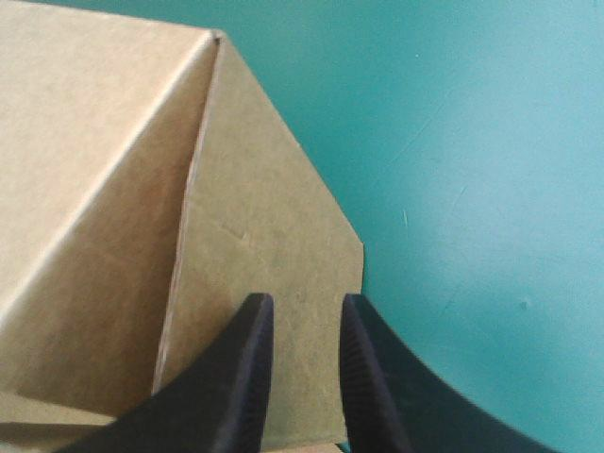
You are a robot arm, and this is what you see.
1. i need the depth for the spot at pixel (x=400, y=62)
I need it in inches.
roughly 11.3 inches
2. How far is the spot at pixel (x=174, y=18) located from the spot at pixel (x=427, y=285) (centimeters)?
roughly 27.2 centimeters
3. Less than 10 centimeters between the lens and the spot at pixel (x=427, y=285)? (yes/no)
no
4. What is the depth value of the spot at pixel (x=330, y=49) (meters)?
roughly 0.307 meters
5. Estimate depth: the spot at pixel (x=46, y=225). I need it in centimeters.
roughly 8.4 centimeters
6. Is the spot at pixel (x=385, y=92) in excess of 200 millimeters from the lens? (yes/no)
yes
